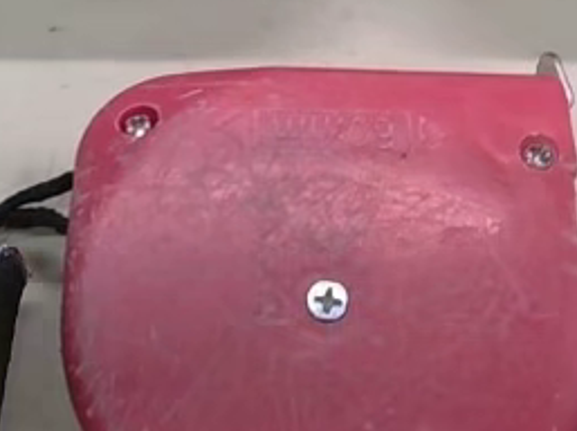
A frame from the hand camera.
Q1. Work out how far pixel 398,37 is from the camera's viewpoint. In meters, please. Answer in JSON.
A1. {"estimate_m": 0.121}

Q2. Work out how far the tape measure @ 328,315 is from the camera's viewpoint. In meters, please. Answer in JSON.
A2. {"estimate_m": 0.085}

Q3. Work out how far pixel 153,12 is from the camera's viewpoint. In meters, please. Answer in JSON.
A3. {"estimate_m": 0.119}

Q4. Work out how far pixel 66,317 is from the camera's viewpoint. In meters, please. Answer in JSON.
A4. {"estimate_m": 0.085}

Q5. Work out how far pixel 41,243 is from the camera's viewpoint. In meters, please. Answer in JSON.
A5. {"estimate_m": 0.108}

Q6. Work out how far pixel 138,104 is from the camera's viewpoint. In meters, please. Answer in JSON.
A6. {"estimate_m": 0.094}

